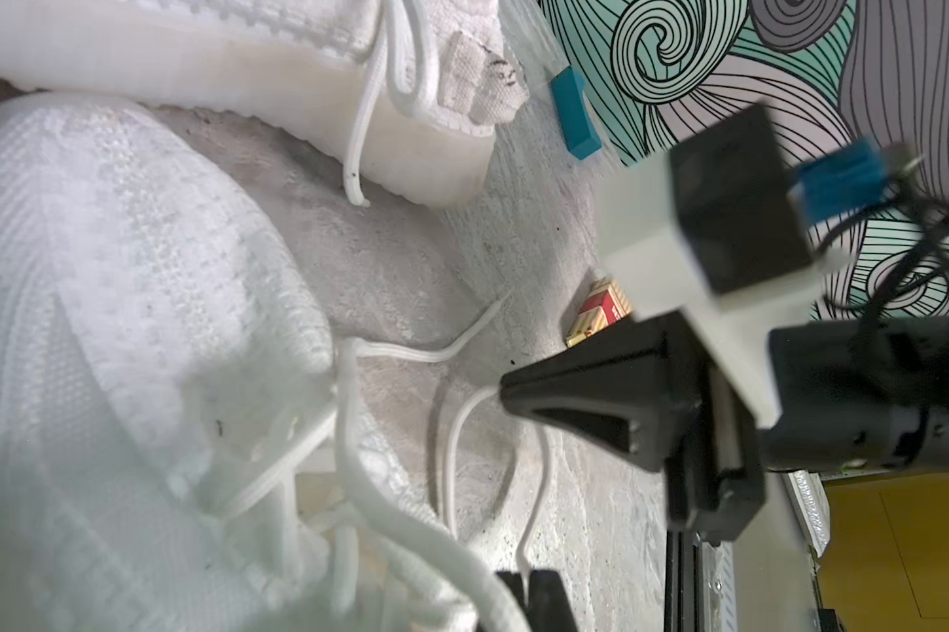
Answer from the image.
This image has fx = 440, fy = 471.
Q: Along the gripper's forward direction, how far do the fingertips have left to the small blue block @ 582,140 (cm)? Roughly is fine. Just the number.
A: 39
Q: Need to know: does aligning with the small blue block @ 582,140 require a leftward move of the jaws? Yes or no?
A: no
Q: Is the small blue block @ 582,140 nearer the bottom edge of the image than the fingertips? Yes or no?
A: no
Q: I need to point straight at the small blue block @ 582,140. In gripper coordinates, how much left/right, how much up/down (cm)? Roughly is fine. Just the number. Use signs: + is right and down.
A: [6, -6]
